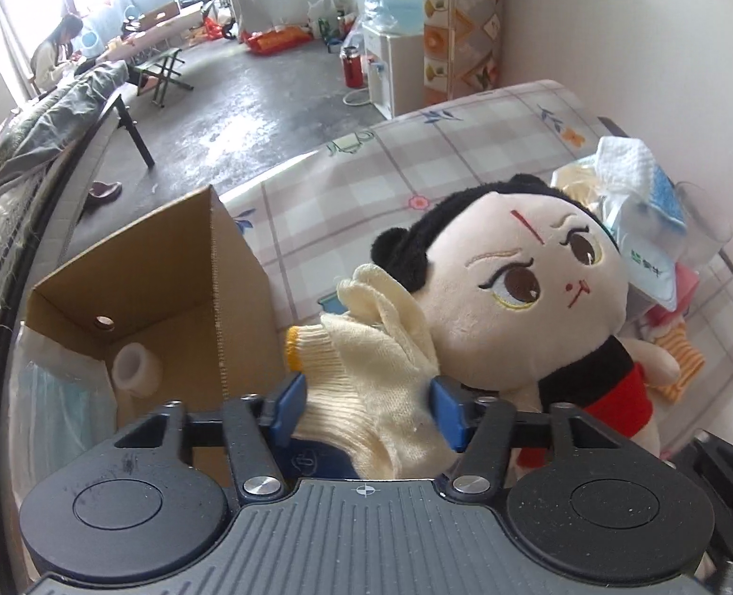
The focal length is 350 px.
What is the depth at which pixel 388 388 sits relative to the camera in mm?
127

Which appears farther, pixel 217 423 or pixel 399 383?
pixel 399 383

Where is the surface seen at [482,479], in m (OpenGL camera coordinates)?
(0.023, -0.036, -0.061)

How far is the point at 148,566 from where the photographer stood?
3.5 cm

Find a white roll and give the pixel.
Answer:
(135, 369)

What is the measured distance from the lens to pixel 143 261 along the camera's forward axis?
0.24 meters

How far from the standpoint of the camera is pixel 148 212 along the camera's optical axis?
3.432 feet

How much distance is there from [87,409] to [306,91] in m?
1.51

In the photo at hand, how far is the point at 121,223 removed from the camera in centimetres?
104.0

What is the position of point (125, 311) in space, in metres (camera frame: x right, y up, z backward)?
(-0.226, -0.012, -0.276)

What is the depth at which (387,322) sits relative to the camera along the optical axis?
0.14 metres

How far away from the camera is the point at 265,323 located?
25.5 centimetres

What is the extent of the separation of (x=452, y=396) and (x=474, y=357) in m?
0.07

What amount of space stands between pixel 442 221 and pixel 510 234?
0.141ft

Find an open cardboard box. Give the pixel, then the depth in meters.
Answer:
[145, 295], 0.271 meters

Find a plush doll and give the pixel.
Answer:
(521,290)

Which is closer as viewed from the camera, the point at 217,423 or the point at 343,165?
the point at 217,423

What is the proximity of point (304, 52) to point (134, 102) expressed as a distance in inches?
48.20

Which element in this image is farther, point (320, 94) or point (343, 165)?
point (320, 94)

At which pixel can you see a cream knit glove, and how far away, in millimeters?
(366, 366), 131 millimeters

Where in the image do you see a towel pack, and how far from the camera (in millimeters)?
(639,210), 210 millimeters

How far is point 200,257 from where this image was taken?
0.26m
